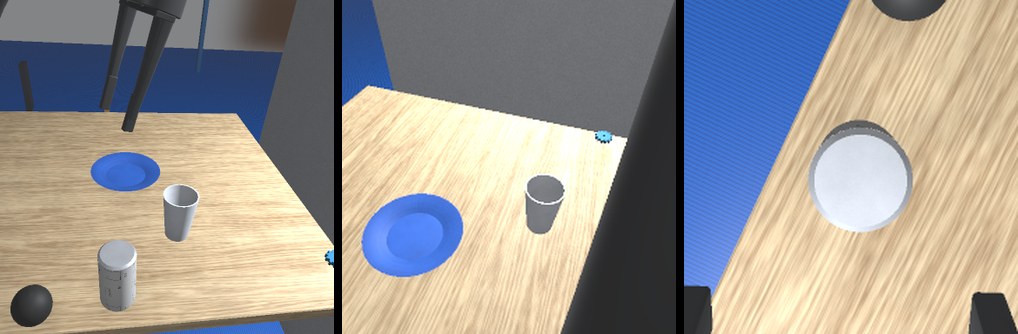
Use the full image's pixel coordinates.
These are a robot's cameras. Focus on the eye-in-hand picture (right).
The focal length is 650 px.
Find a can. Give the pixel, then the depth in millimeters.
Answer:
(860, 177), 404 millimeters

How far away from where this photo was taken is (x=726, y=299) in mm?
539

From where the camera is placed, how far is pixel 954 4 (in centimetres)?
51.1

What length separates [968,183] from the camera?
0.527 meters

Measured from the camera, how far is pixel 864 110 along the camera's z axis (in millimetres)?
521
